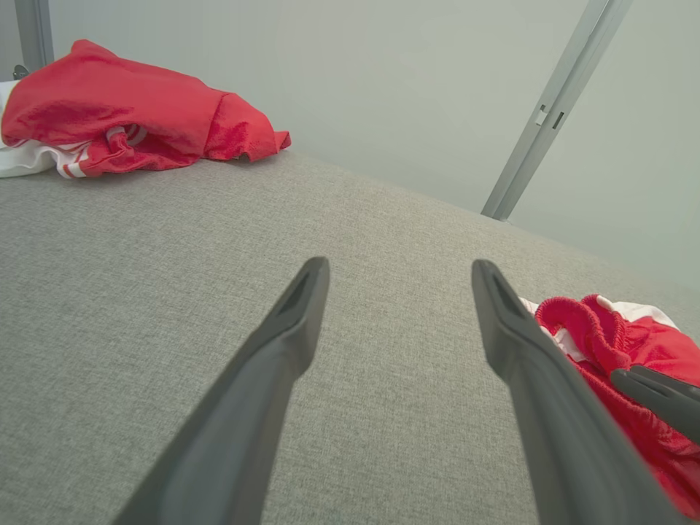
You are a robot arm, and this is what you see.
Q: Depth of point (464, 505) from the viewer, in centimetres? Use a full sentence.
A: From where the picture was taken, point (464, 505) is about 18.1 centimetres away.
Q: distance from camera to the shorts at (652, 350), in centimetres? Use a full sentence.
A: Measured from the camera, the shorts at (652, 350) is 25.1 centimetres away.
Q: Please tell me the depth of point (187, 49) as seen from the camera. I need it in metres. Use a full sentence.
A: Point (187, 49) sits 0.708 metres from the camera.
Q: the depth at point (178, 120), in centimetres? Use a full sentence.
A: Relative to the camera, point (178, 120) sits at a depth of 33.0 centimetres.
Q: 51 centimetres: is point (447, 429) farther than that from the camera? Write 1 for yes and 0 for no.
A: 0
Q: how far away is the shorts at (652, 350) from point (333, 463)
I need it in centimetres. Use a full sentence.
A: The distance from point (333, 463) to the shorts at (652, 350) is 25.4 centimetres.
